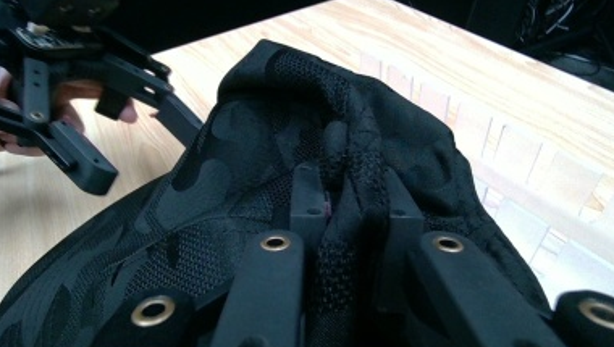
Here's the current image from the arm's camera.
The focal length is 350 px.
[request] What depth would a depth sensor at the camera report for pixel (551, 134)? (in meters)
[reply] 0.346 m
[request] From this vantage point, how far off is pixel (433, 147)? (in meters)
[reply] 0.126 m
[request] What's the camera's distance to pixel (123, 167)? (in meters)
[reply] 0.344 m
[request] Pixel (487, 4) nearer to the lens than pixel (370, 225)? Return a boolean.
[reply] false
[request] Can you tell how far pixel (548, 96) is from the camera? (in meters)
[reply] 0.390 m
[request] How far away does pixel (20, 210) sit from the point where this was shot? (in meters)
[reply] 0.315 m
